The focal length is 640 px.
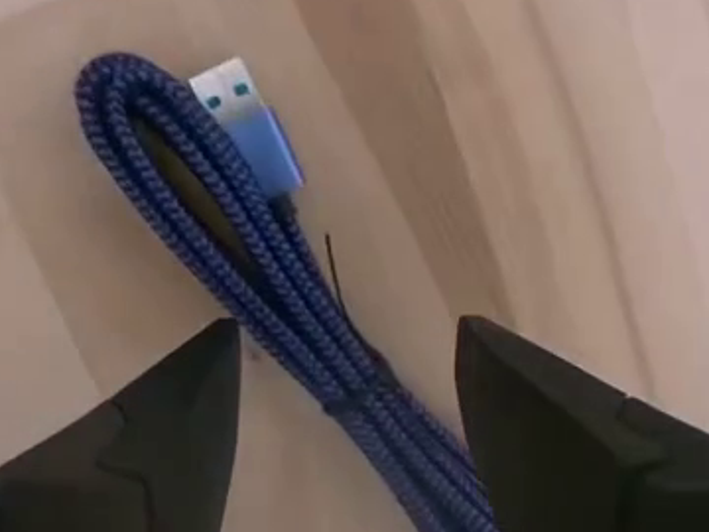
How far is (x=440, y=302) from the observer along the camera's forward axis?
15.0 centimetres

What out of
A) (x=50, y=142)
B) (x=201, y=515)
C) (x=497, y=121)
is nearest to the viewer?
(x=201, y=515)

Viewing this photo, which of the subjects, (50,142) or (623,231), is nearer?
(50,142)

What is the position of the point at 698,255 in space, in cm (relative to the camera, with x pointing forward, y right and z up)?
(16.3, 8.3, 0.3)

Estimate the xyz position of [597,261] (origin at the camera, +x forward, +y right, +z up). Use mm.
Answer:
(157, 57, 1)

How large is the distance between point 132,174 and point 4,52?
0.133ft

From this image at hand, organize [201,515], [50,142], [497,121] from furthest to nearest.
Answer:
[497,121]
[50,142]
[201,515]

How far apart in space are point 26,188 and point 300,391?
0.240 feet

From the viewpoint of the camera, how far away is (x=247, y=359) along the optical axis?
0.139 m

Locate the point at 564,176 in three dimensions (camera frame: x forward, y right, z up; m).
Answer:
(0.151, 0.048, 0.021)

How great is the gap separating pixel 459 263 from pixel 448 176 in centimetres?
2.0

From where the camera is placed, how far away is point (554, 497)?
79mm

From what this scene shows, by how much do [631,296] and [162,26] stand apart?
12.5 cm

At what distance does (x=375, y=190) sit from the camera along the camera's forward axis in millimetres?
142

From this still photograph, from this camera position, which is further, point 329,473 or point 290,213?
point 329,473

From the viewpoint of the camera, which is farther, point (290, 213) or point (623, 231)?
point (623, 231)

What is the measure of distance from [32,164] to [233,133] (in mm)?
43

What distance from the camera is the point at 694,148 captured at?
157mm

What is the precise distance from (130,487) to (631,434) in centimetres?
5.1

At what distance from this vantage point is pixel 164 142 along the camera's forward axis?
4.59 inches

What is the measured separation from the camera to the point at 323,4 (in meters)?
0.132

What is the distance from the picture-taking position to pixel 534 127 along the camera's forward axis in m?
0.147

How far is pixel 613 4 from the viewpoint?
0.479 feet
